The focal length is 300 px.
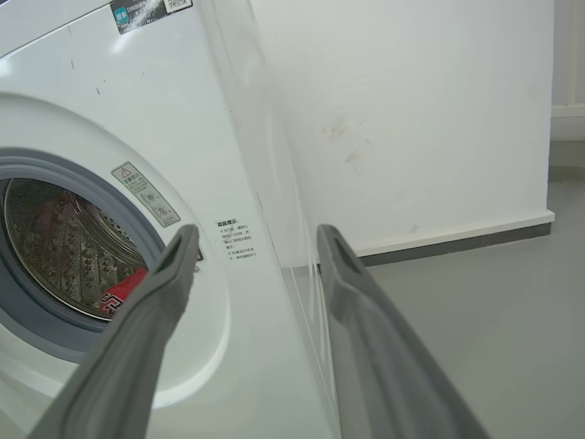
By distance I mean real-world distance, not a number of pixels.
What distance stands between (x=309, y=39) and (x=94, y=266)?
793 mm

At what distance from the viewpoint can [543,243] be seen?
3.080 ft

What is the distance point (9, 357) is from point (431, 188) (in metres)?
1.05

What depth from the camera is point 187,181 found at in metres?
0.28

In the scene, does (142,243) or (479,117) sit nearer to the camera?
(142,243)

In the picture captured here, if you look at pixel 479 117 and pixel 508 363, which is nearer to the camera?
pixel 508 363

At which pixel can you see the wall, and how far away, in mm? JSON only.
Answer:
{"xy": [413, 122], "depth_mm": 848}

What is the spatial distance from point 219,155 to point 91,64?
5.42 inches

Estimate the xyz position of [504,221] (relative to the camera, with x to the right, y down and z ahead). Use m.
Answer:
(0.615, 0.004, 0.949)

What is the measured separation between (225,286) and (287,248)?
0.10 metres

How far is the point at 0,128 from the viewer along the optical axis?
27.9cm

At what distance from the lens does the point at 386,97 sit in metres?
0.82

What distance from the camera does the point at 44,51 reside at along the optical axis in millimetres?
235

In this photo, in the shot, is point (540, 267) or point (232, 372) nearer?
point (232, 372)

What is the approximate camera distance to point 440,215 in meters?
0.95

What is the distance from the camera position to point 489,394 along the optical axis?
608 millimetres

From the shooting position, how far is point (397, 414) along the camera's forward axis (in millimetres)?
62

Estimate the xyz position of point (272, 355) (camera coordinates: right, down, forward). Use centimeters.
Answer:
(-2.6, 17.4, 38.5)
